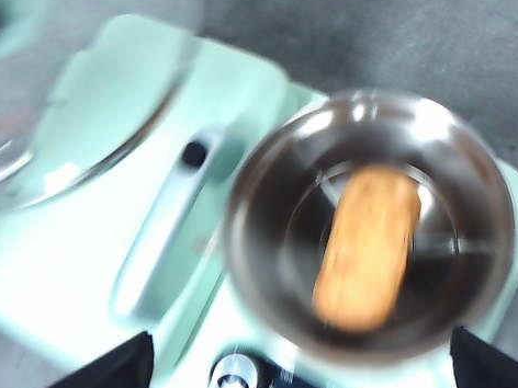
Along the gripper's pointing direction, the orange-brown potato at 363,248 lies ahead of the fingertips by 136 millimeters.
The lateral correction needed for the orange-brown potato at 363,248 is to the right.
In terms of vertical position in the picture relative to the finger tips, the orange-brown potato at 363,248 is further up.
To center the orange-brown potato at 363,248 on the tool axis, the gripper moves 32 millimeters right and 33 millimeters down.
